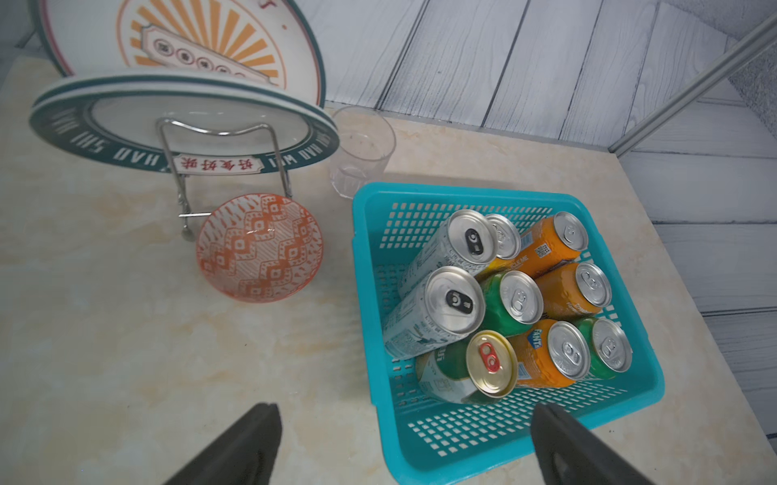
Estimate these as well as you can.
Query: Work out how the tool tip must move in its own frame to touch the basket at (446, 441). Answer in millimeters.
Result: right by 44 / down by 166 / forward by 88
